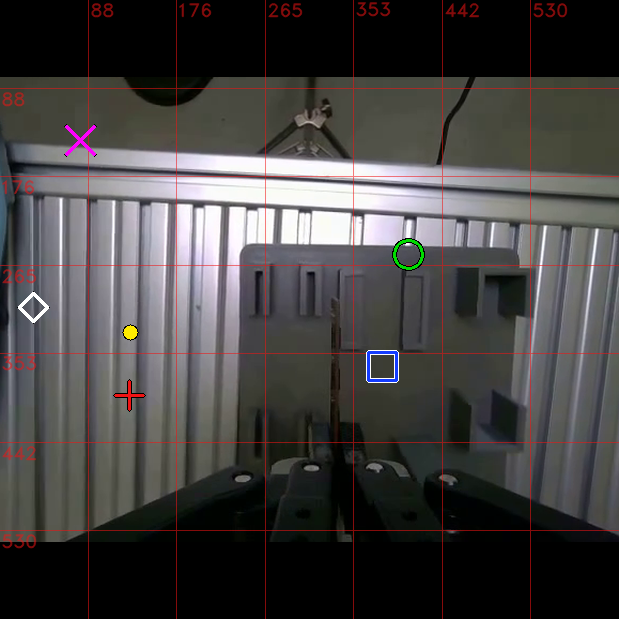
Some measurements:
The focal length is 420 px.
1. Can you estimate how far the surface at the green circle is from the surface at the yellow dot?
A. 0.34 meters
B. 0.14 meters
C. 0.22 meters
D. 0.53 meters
C
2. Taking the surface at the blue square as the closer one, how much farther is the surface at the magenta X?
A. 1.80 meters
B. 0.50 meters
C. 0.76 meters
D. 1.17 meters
C
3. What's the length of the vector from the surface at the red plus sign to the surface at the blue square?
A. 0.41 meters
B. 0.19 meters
B
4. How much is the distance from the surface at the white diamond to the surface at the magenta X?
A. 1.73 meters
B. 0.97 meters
B
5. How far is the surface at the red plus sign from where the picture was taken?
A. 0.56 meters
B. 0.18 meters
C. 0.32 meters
C
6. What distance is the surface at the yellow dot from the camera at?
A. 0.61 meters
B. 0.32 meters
B
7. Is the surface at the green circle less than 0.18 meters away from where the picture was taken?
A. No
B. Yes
A
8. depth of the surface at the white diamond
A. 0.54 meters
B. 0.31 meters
B
